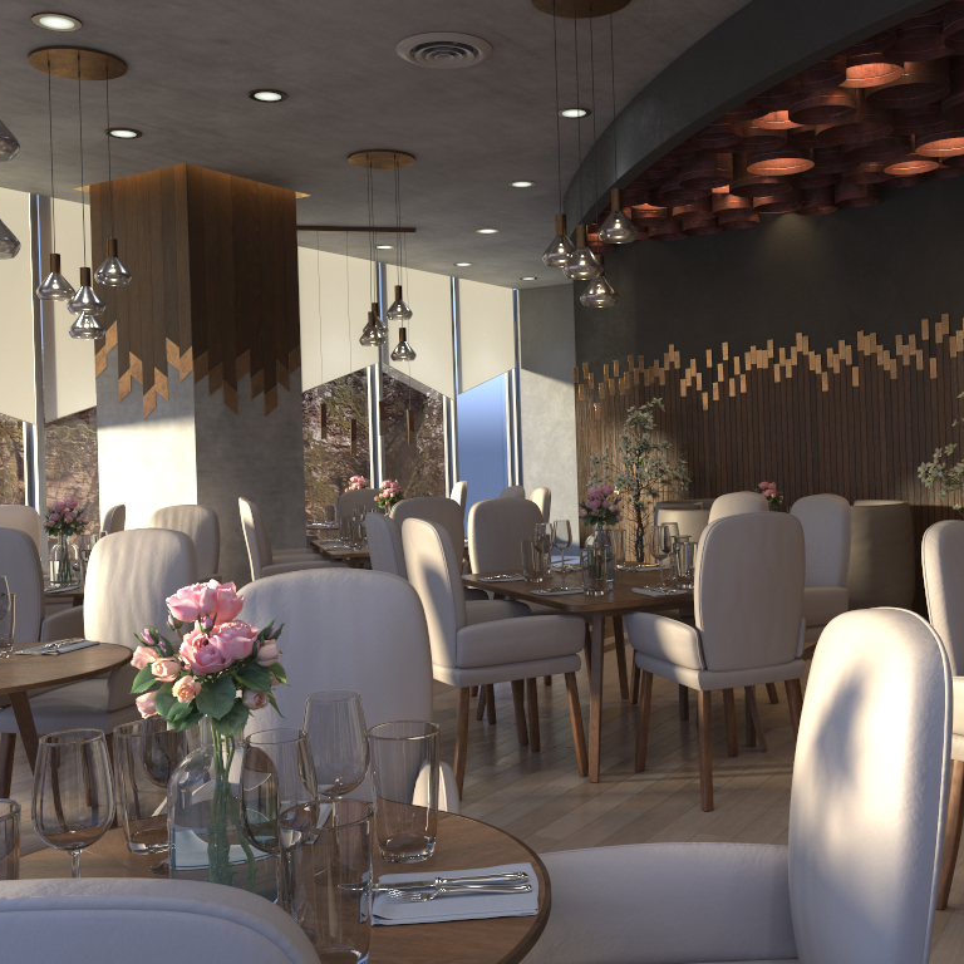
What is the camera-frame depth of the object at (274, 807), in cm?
129.0
